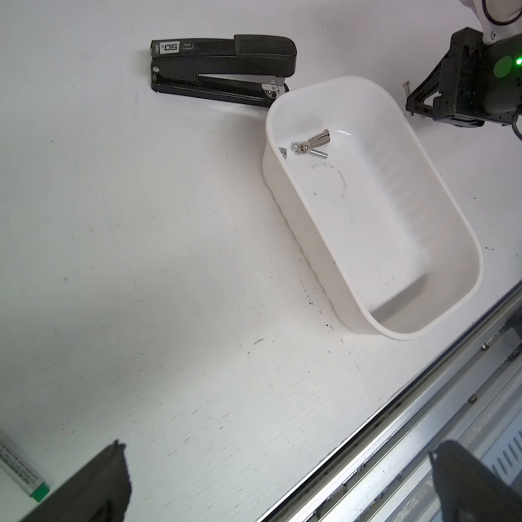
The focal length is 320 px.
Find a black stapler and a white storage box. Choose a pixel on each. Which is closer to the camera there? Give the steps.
Black stapler: pixel (188, 61), depth ≈ 31.4 cm
White storage box: pixel (385, 237), depth ≈ 37.0 cm
Comparison: 31.4 < 37.0
Closer to the camera: black stapler
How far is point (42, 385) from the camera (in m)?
0.241
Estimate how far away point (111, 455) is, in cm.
8.6
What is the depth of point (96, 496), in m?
0.079
